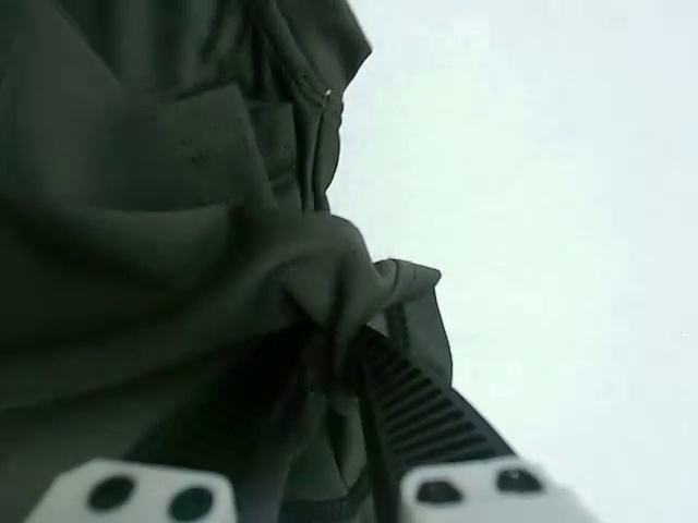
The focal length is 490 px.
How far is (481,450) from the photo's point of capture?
8.5cm

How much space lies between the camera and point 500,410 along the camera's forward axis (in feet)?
0.622

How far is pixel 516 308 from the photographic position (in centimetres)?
18.9

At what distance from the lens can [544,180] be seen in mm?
187

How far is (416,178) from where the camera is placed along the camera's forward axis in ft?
0.581

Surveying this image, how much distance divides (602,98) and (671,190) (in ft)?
0.157

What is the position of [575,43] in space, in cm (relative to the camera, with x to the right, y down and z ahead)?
(8.0, -8.2, 18.5)

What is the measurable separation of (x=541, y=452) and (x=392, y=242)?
0.103 meters

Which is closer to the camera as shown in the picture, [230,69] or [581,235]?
[230,69]

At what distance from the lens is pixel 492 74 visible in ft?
0.589

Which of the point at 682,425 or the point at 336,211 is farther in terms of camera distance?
the point at 682,425

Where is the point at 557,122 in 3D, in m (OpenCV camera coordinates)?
(0.074, -0.053, 0.186)

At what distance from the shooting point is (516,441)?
7.55 inches

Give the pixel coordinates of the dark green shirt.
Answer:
[143,218]

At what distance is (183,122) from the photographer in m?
0.150

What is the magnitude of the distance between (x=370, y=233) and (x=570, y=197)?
3.16 inches

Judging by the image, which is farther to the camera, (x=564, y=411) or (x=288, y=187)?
(x=564, y=411)

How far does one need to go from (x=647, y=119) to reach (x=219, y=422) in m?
0.193
